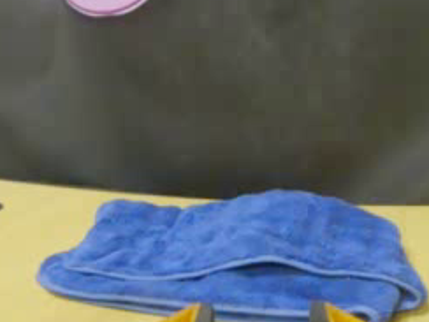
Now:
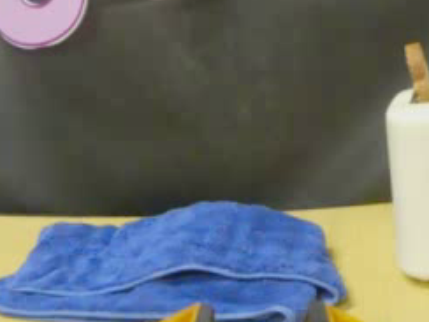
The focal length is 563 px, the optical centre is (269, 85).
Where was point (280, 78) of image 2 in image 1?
[358, 68]
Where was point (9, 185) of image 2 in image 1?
[62, 155]
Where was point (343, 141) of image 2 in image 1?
[415, 139]
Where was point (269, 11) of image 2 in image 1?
out of view
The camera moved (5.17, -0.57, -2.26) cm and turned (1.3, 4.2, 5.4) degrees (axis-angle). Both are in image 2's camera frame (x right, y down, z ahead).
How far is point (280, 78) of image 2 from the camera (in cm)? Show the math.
Match in image 1: (358, 68)
Lens distortion: small
Without the rotation = (358, 68) rotated by (-1.3, -4.2, -5.4) degrees = (315, 75)
Disparity in x = 315 - 280 = 35 px
Pixels from centre = 315 - 269 = 46 px
Depth = (focal length * move right - pixels from centre * move ahead) / disparity = (563 * 5.17 - 46 * (-2.26)) / 35 = (2910.71 - (-103.96)) / 35 = 3014.67 / 35 = 86.1 cm
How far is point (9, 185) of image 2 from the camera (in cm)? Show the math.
Match in image 1: (62, 155)
Lens distortion: too large to triangulate
Depth by eye ~ 100.3 cm
